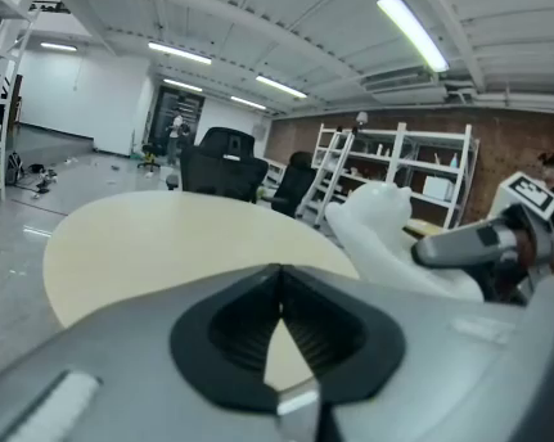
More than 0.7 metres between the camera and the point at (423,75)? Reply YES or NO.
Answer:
YES
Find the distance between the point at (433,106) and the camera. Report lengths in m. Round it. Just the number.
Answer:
2.1
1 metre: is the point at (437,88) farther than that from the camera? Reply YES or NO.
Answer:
YES
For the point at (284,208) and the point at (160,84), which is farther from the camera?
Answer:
point at (160,84)
